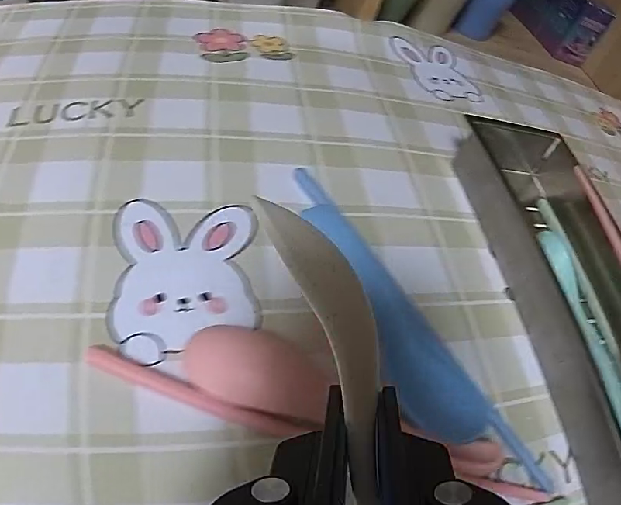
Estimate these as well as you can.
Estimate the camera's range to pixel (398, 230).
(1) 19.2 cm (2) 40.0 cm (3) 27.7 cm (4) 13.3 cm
3
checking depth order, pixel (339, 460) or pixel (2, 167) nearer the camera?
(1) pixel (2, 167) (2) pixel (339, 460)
2
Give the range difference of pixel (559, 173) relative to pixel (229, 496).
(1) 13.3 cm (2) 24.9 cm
2
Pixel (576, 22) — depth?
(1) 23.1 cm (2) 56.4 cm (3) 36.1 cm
2
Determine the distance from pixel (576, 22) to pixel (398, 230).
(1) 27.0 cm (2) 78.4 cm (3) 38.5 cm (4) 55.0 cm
4
